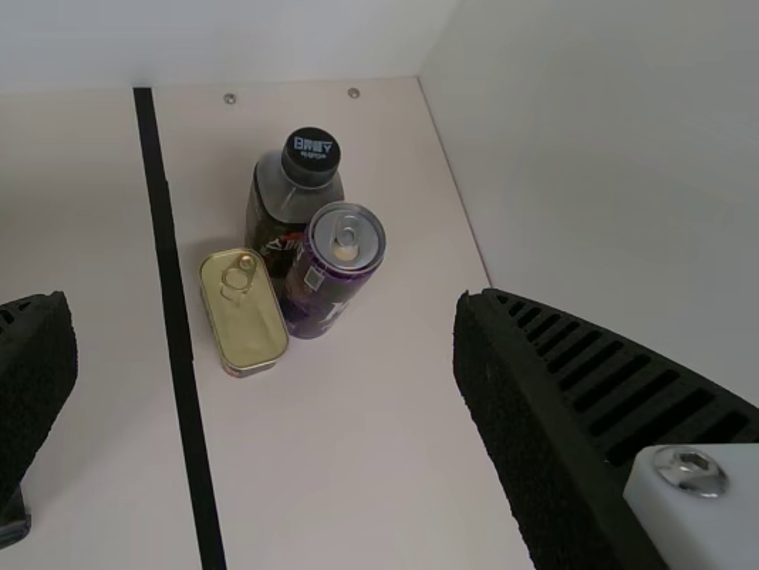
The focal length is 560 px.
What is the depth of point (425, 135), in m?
0.628
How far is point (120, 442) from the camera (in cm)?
44.2
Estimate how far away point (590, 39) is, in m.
0.408
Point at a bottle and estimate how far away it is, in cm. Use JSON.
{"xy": [296, 179], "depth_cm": 39.2}
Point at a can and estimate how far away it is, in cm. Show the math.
Position in the image: (343, 243)
Endpoints: (295, 254), (360, 287)
Apparent span = √((360 − 295)² + (287 − 254)²) = 73 px
True span ≈ 5.1 cm
Depth = focal length × true span ÷ apparent span = 560 × 5.1 ÷ 73 = 39.1 cm
